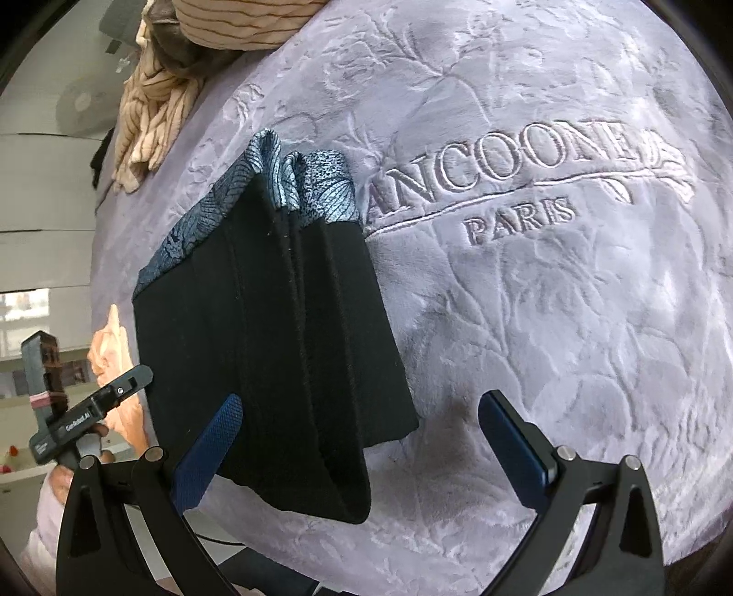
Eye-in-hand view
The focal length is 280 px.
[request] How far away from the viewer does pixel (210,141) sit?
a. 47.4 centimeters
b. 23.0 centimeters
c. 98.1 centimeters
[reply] b
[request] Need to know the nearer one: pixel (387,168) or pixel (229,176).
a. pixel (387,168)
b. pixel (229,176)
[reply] b
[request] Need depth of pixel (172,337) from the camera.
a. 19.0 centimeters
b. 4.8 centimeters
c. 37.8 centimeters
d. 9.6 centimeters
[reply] a
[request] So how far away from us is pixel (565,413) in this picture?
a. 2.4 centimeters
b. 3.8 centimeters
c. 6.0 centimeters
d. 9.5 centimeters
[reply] d
